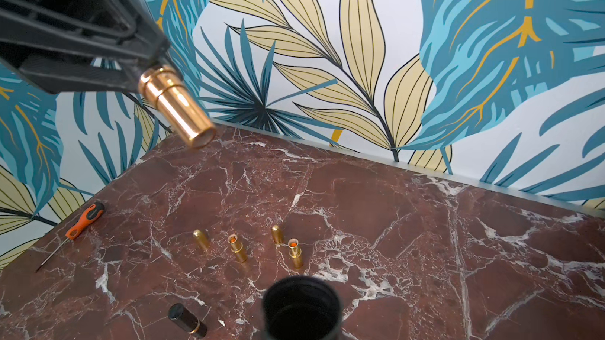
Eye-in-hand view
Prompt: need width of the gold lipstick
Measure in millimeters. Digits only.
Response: 16

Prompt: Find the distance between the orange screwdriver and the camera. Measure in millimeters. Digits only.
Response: 528

